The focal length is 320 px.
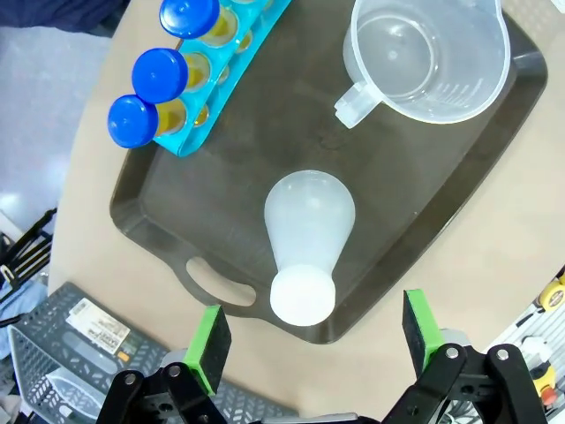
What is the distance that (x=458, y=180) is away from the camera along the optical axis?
10.59 inches

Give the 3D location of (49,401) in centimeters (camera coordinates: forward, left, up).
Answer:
(42.7, 45.9, -36.0)

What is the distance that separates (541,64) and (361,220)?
0.241 m

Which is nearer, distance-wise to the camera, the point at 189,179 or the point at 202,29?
the point at 202,29

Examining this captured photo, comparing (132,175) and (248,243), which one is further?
(248,243)

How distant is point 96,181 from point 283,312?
10.90 inches

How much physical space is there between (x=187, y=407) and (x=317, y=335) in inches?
11.33

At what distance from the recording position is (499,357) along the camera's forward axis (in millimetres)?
77

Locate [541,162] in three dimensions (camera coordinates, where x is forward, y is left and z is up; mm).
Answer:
(262, -275, 59)

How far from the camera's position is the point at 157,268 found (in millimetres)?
363

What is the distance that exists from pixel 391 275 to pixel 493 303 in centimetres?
17.0

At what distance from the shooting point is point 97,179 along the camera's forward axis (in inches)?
12.77

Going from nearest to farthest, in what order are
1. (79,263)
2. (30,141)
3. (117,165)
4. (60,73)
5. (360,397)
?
(117,165) < (79,263) < (360,397) < (60,73) < (30,141)

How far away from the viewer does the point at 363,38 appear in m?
0.239

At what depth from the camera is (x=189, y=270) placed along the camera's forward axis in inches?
13.78

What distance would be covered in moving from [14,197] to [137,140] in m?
2.037

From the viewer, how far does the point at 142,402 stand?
0.086m

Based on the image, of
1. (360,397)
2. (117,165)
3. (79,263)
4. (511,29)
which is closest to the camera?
(511,29)

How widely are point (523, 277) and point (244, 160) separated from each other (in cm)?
36.0

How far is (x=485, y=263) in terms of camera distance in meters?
0.316

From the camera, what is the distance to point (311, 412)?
450 mm

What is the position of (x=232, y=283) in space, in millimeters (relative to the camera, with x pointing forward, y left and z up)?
(354, 59, -76)

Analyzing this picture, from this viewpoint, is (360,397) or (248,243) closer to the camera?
(248,243)
